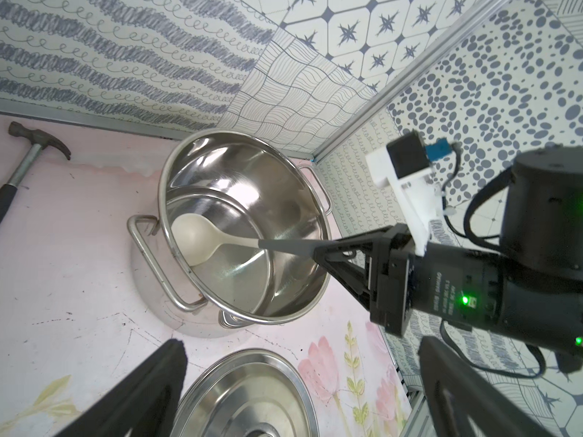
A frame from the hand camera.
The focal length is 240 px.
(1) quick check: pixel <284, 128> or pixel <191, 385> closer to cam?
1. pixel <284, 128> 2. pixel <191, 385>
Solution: 2
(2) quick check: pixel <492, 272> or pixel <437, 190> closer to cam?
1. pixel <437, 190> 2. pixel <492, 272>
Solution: 2
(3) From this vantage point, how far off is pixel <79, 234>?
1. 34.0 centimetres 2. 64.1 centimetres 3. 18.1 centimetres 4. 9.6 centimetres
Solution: 1
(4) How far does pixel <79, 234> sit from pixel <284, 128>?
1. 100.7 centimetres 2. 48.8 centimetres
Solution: 2
